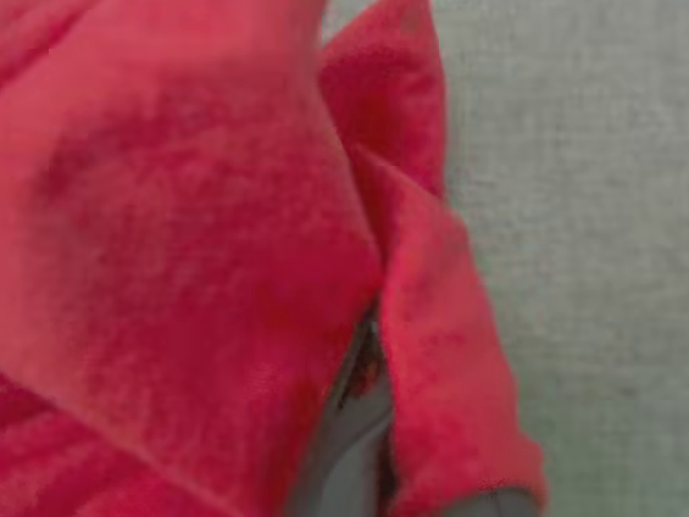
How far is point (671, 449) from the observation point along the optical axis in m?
0.111

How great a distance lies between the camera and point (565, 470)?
0.112 meters

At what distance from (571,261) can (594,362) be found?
2.3 cm

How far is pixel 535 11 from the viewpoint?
15.7 centimetres

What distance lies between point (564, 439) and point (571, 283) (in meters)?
0.033

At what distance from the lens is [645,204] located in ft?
0.429

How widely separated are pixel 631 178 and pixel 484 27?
56 millimetres

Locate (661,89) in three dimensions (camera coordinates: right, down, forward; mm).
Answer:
(79, -42, 143)

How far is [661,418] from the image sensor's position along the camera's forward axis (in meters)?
0.113

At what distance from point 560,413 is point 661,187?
5.9 cm

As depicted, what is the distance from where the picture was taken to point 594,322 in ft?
0.400

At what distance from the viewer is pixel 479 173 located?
13.8 cm

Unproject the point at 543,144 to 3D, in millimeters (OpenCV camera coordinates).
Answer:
(47, -27, 140)

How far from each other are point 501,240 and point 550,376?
3.2 cm

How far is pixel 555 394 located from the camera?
4.61 inches

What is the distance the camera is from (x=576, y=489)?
0.362ft

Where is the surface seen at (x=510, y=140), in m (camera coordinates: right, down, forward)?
(0.040, -0.028, 0.141)
